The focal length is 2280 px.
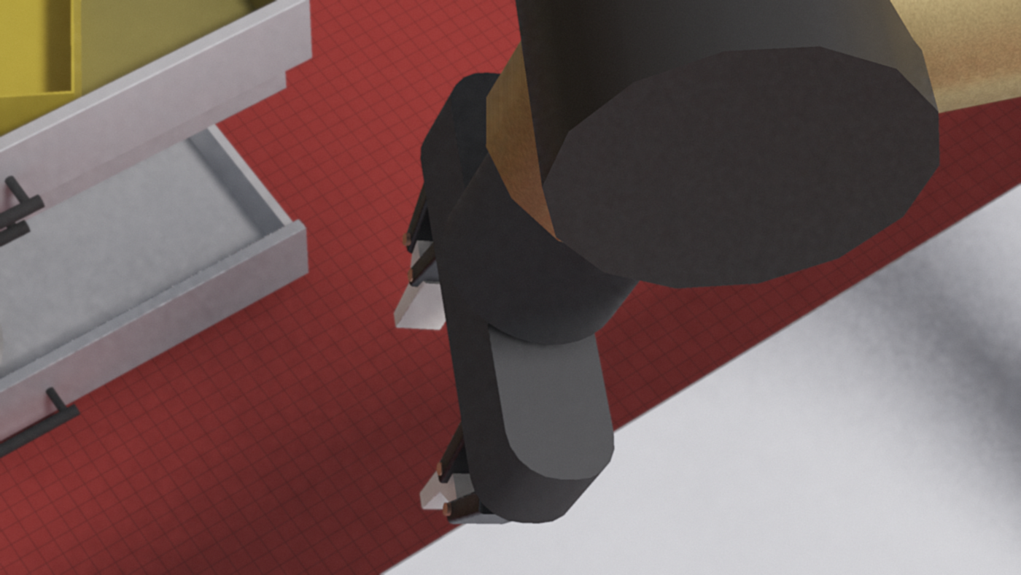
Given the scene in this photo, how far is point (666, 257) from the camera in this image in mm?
628

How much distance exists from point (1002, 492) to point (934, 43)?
65.2 centimetres

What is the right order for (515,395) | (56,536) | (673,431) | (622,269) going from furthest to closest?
(56,536)
(673,431)
(515,395)
(622,269)

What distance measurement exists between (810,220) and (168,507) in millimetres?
1408

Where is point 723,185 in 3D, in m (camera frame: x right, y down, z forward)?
(0.056, -0.027, 0.602)

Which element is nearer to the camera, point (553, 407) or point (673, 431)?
point (553, 407)

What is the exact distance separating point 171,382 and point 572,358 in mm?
1345

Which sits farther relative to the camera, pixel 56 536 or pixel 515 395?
pixel 56 536

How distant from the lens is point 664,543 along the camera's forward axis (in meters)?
1.180

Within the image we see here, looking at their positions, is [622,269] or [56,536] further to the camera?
[56,536]

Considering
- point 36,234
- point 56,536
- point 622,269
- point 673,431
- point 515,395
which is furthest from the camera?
point 36,234

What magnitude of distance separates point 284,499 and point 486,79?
123.8cm

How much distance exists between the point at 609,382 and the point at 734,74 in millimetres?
1494

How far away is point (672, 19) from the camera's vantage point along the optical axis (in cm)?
56.6

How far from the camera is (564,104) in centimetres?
58.0

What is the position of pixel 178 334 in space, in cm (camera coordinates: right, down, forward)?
(-29.7, 4.2, 203.2)

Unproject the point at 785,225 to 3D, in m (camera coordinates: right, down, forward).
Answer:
(0.075, -0.017, 0.621)

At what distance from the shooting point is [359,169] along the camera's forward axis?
2172mm

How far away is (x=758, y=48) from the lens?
1.825 feet

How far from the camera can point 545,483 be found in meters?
0.703

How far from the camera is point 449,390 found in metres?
2.039

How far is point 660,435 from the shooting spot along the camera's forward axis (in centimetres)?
121.6

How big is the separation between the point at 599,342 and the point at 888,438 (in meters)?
0.862
